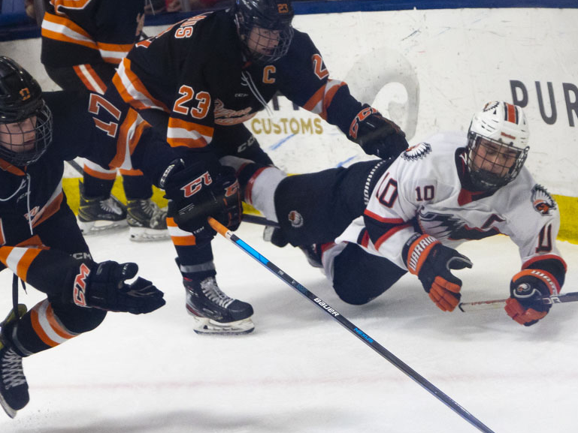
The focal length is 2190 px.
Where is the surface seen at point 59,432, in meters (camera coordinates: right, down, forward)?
(-0.66, 0.62, 6.22)

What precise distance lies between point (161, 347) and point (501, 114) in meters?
1.71

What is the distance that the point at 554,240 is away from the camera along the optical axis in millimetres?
6745

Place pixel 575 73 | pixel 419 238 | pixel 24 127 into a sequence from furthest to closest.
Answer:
pixel 575 73 → pixel 419 238 → pixel 24 127

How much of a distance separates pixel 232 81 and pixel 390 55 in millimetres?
2082

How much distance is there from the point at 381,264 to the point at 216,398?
1.11m

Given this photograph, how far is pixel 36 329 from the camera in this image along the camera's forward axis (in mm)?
5969

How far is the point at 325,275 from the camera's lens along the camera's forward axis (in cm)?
779

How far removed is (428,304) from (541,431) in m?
2.16

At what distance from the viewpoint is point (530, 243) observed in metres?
6.78

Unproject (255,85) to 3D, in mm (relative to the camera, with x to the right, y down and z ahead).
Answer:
(-116, -447, 7481)

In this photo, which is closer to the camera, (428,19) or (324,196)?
(324,196)

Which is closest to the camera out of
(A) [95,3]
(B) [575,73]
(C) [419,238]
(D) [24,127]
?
(D) [24,127]

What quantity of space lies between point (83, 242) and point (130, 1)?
338cm

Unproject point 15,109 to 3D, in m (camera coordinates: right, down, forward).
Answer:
(-0.67, -0.26, 5.35)

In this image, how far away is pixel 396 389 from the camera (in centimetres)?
626

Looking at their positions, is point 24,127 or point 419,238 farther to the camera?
point 419,238

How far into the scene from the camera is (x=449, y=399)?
17.7 feet

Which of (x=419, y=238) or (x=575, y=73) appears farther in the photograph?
(x=575, y=73)

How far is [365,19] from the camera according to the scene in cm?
945

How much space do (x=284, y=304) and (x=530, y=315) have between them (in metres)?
1.71

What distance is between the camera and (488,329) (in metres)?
6.97

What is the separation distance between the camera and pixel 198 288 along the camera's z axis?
24.9 ft
